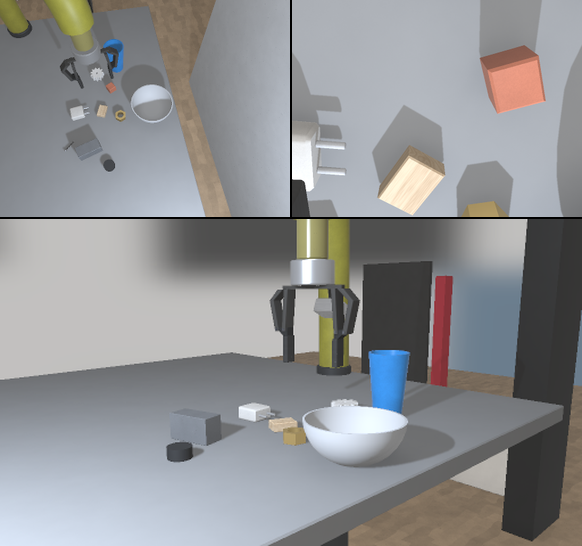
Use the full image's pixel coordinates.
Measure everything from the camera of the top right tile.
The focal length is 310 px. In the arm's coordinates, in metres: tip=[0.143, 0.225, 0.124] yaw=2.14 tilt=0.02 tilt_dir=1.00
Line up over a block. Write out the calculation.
Block: pixel (513, 79)
Going straight down, the gripper lands at: (437, 91)
Error right in the picture ≈ 0.036 m
Error up in the picture ≈ 0.017 m
Picture right, in the arm's axes = (cos(yaw), sin(yaw)) = (cos(2.14), sin(2.14)) = (-0.539, 0.842)
Picture up, in the arm's axes = (-sin(yaw), cos(yaw)) = (-0.842, -0.539)
Move = error right · picture right + error up · picture up = 0.036 · (-0.539, 0.842) + 0.017 · (-0.842, -0.539) = (-0.034, 0.021) m
Target = tip + move = (0.143, 0.225) + (-0.034, 0.021) = (0.109, 0.246) m
Distance to move = √((-0.034)² + 0.021²) = 0.040 m
Already lined up (within 0.02 m)? 0.040 ≥ 0.02, so no
